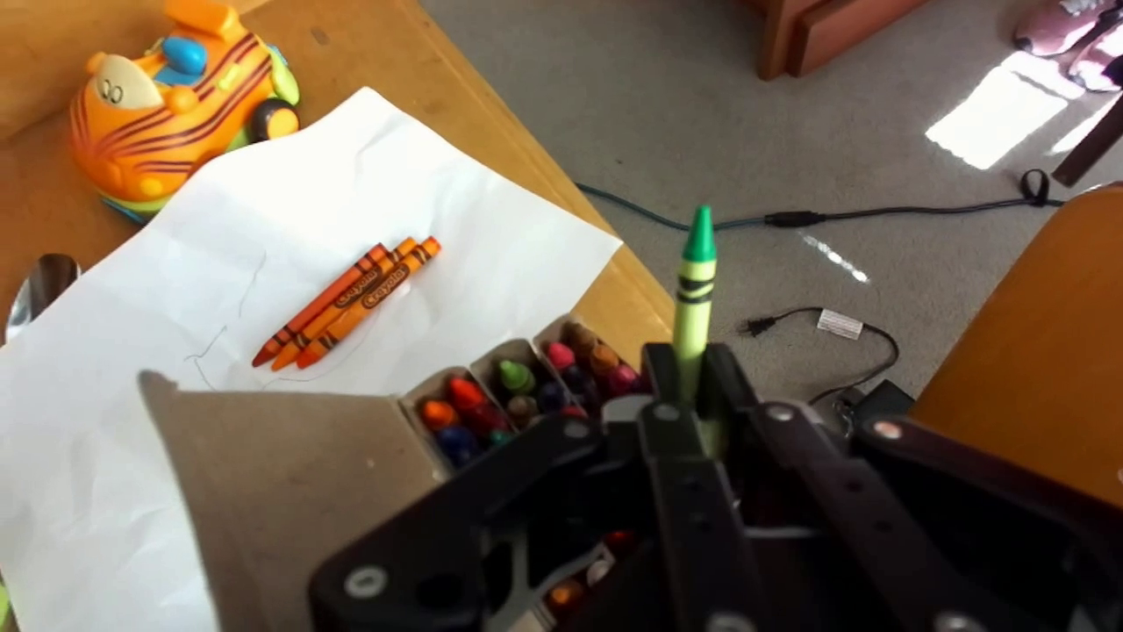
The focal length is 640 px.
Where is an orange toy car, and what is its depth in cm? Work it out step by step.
Position in the image: (173, 106)
Edges: (76, 159), (266, 44)
Span in the image = sqrt((266 - 76)^2 + (159 - 44)^2) = 222 px
True span ≈ 11.3 cm
Depth = focal length * true span / span in the image = 640 * 11.3 / 222 = 32.6 cm
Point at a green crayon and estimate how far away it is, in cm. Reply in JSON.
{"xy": [699, 251], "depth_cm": 15.4}
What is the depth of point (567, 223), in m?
0.292
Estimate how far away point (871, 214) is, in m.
1.154
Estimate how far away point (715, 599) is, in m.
0.072
